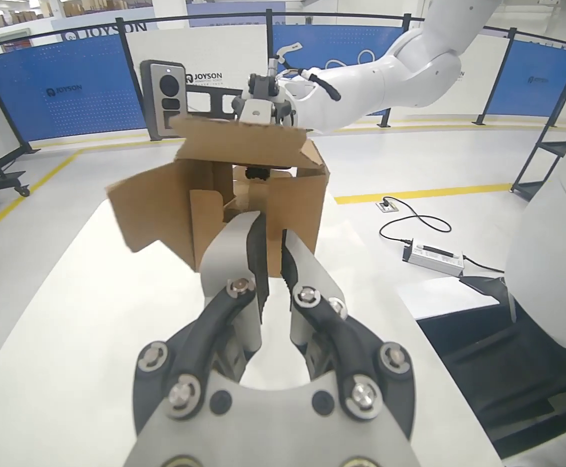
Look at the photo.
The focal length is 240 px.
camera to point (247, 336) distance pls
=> 8.7 cm
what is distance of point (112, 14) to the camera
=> 267.6 cm
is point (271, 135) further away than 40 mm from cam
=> Yes
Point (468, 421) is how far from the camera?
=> 25.5 cm
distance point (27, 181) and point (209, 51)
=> 217.2 cm
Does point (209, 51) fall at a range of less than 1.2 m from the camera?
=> No
